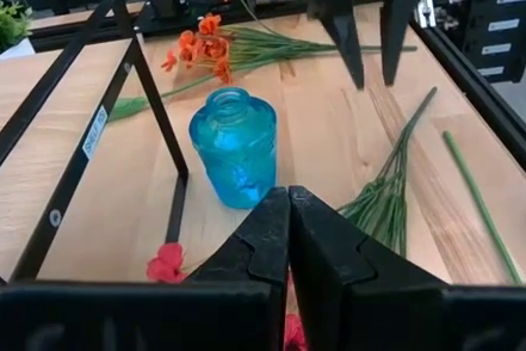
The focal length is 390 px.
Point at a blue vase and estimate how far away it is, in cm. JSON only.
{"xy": [233, 124], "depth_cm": 29.5}
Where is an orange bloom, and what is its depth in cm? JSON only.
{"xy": [169, 63], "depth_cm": 51.7}
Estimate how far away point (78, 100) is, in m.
0.234
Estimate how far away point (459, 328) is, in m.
0.035
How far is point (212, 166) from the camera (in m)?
0.314
